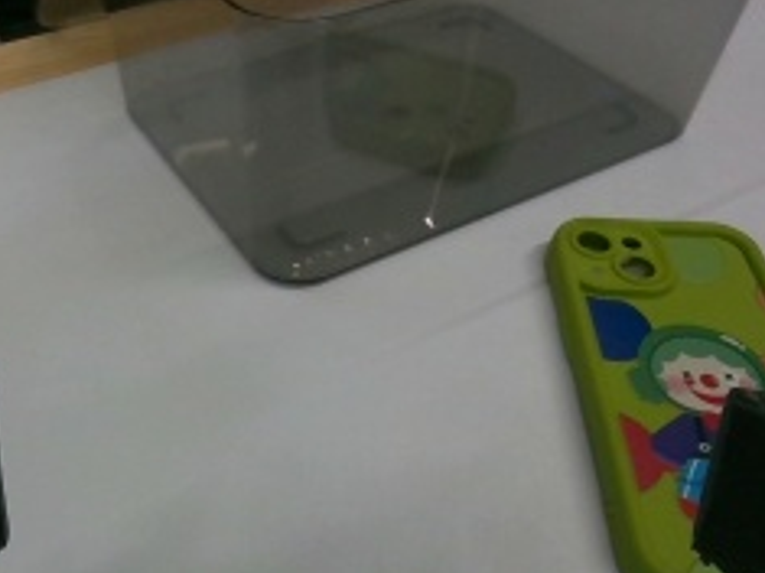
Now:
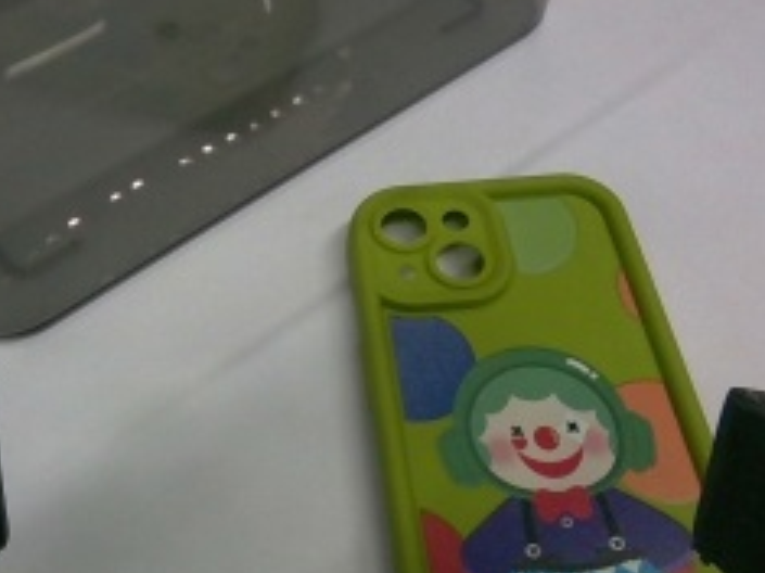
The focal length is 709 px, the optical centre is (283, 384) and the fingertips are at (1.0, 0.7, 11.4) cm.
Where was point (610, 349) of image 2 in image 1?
[754, 334]
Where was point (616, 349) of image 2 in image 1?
[758, 334]
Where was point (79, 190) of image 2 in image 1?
[342, 201]
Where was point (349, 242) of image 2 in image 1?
[548, 253]
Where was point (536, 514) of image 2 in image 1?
[705, 425]
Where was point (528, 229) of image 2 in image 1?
[687, 255]
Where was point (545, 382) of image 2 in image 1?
[705, 347]
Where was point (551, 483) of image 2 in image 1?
[715, 408]
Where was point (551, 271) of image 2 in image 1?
[706, 283]
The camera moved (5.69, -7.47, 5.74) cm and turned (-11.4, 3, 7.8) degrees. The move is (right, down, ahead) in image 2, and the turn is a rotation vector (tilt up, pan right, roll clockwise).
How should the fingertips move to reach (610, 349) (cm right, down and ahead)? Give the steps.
In image 1: (754, 334)
Lens distortion: small
Without the rotation = (754, 334) rotated by (11.4, -3, -7.8) degrees = (700, 130)
Parallax in y = 130 − 349 = -219 px
Pixels from centre = 130 − 384 = -254 px
Depth = (focal length × move down − pixels from centre × move ahead) ÷ parallax = (709 × (-7.47) − (-254) × 5.74) ÷ (-219) = (-5296.23 − (-1457.96)) ÷ (-219) = -3838.27 ÷ (-219) = 17.5 cm
Right of the camera = (x − centre x) × depth ÷ focal length = (610 − 283) × 17.5 ÷ 709 = 8.1 cm
Down from the camera = (y − centre y) × depth ÷ focal length = (349 − 384) × 17.5 ÷ 709 = -0.9 cm
Offset = (right, down, depth) − fingertips = (8.1, -0.9, 17.5) − (1.0, 0.7, 11.4) = (7.1, -1.6, 6.1) cm
If I closed now, would that point be between the fingertips? no
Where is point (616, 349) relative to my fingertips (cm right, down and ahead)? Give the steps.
In image 1: (758, 334)
Lens distortion: small
Without the rotation = (758, 334) rotated by (11.4, -3, -7.8) degrees = (704, 129)
Parallax in y = 129 − 349 = -220 px
Pixels from centre = 129 − 384 = -255 px
Depth = (focal length × move down − pixels from centre × move ahead) ÷ parallax = (709 × (-7.47) − (-255) × 5.74) ÷ (-220) = (-5296.23 − (-1463.7)) ÷ (-220) = -3832.53 ÷ (-220) = 17.4 cm
Right of the camera = (x − centre x) × depth ÷ focal length = (616 − 283) × 17.4 ÷ 709 = 8.2 cm
Down from the camera = (y − centre y) × depth ÷ focal length = (349 − 384) × 17.4 ÷ 709 = -0.9 cm
Offset = (right, down, depth) − fingertips = (8.2, -0.9, 17.4) − (1.0, 0.7, 11.4) = (7.2, -1.6, 6.0) cm
If I closed now, would that point be between the fingertips? no
